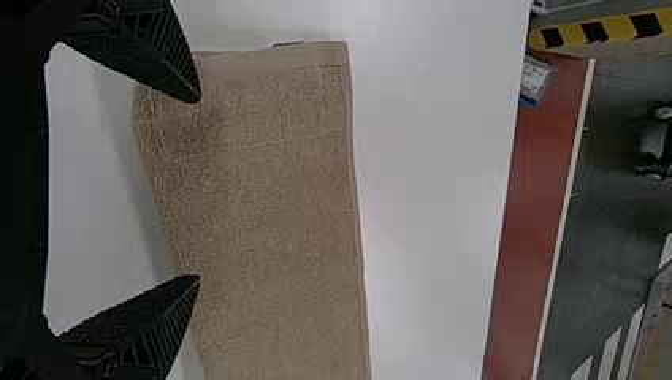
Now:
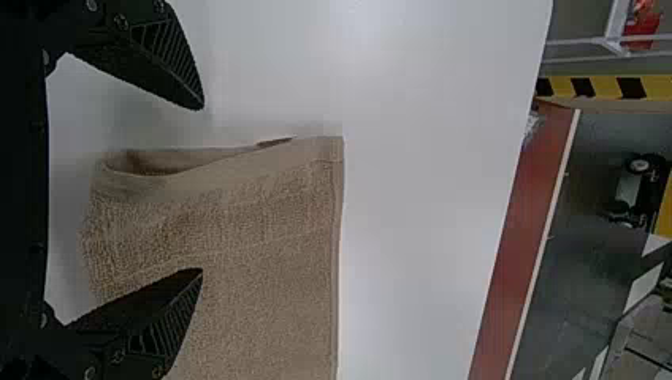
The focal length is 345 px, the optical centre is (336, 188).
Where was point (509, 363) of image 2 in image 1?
[541, 324]
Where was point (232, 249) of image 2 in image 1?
[258, 144]
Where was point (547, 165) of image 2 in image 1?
[564, 120]
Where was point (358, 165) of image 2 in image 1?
[364, 73]
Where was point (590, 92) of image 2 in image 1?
[602, 36]
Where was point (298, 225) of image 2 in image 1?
[314, 126]
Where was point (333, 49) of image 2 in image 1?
out of view
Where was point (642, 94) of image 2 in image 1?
[659, 30]
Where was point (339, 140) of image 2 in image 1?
[343, 44]
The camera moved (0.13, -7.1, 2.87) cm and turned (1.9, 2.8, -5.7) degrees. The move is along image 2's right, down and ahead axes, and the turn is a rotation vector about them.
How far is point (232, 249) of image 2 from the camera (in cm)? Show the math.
Match in image 1: (258, 144)
Lens distortion: small
Corrected for the turn = (258, 144) rotated by (-1.9, -2.8, 5.7) degrees = (245, 147)
Shift in y = 147 - 249 = -102 px
Pixels from centre = 147 - 188 = -41 px
Depth = (focal length · move down - pixels from centre · move ahead) / shift = (345 · (-7.1) - (-41) · 2.87) / (-102) = (-2449.5 - (-117.67)) / (-102) = -2331.83 / (-102) = 22.9 cm
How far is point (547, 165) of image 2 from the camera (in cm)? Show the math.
Match in image 1: (564, 120)
Lens distortion: small
Corrected for the turn = (564, 120) rotated by (-1.9, -2.8, 5.7) degrees = (544, 155)
Shift in y = 155 - 165 = -10 px
Pixels from centre = 155 - 188 = -33 px
Depth = (focal length · move down - pixels from centre · move ahead) / shift = (345 · (-7.1) - (-33) · 2.87) / (-10) = (-2449.5 - (-94.71)) / (-10) = -2354.79 / (-10) = 235.5 cm
